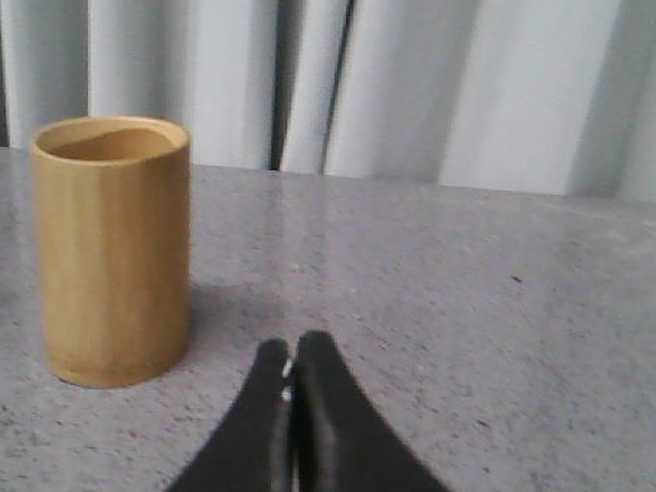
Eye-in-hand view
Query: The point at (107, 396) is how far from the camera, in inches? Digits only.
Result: 15
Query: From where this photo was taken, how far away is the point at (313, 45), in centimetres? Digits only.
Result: 65
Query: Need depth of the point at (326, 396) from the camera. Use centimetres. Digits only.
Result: 9
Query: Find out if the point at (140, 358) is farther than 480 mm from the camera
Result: nope
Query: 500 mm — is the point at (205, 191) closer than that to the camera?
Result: nope
